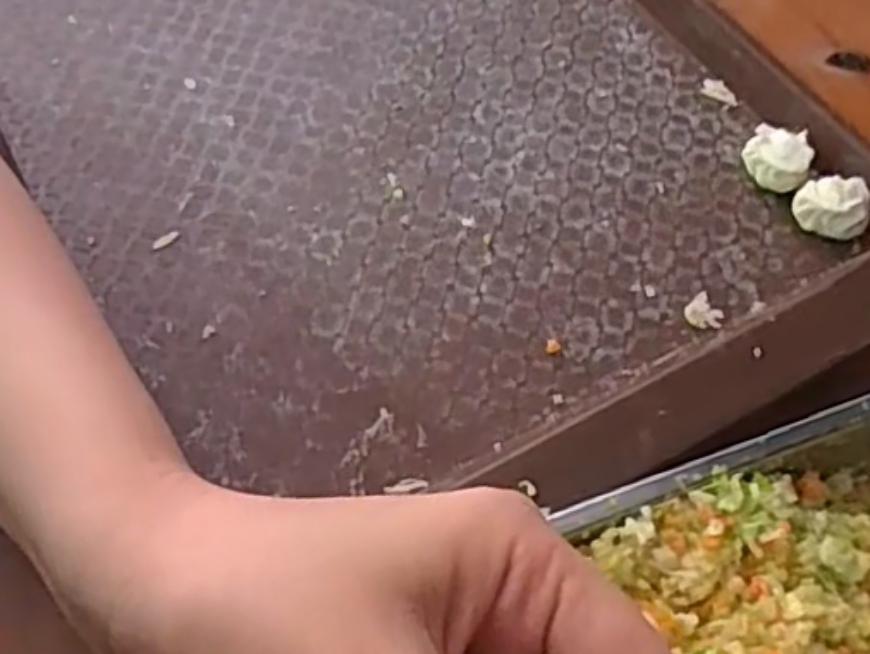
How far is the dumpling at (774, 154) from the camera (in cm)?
37.4
